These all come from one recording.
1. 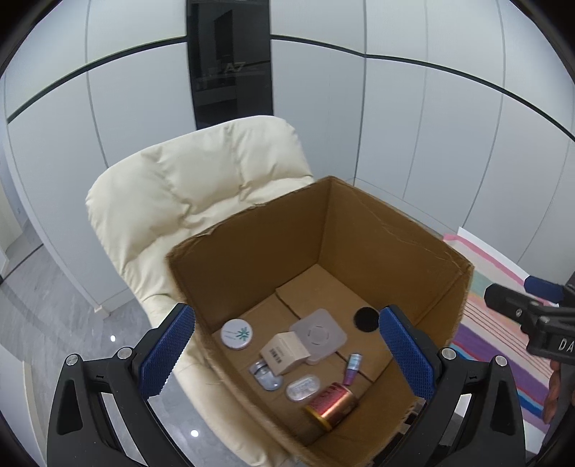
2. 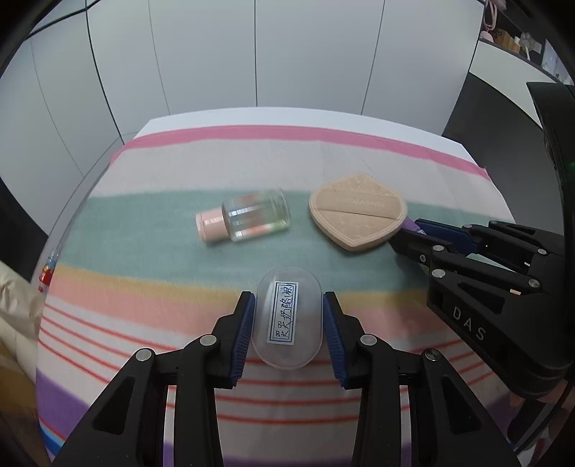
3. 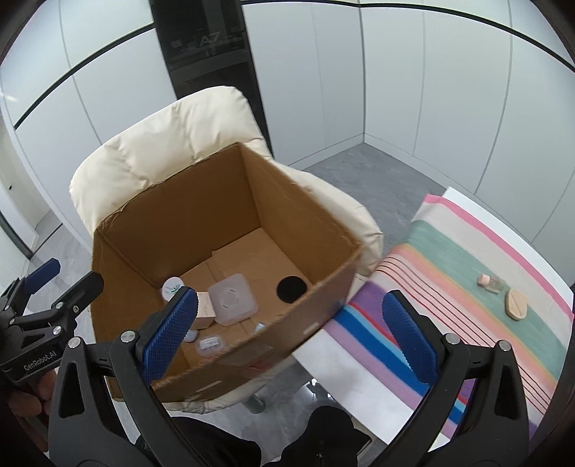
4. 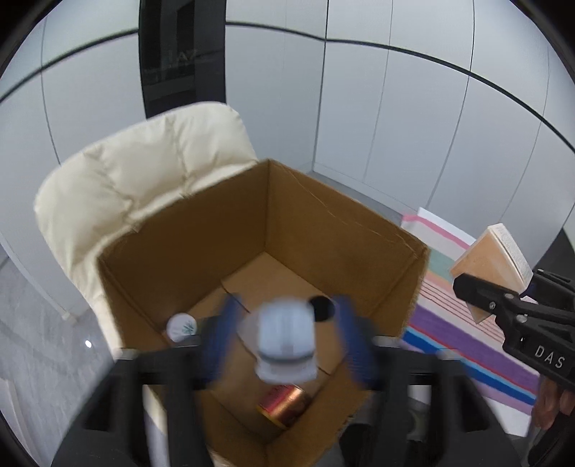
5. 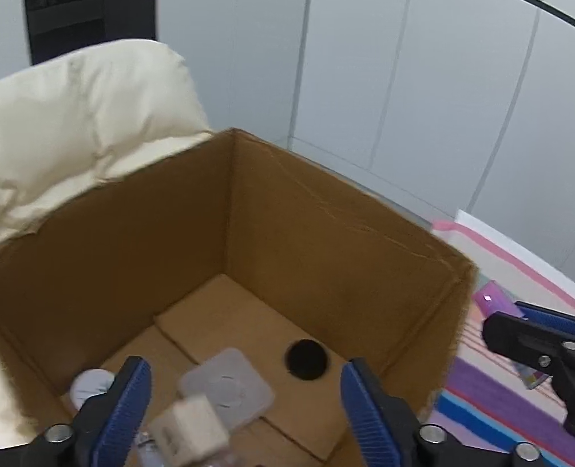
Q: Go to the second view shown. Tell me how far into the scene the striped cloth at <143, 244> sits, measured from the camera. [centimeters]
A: about 14.4cm
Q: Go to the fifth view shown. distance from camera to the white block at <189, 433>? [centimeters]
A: about 25.2cm
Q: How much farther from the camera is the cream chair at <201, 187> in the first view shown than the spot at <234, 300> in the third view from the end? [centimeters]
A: 6.2cm
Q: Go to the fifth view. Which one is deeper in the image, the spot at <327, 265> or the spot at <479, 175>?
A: the spot at <479, 175>
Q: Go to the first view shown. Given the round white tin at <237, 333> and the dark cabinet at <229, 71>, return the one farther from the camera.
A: the dark cabinet
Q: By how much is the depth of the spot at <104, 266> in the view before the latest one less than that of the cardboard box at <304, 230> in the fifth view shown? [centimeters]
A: 18.1cm
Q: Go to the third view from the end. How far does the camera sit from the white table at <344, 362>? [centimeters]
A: about 26.4cm
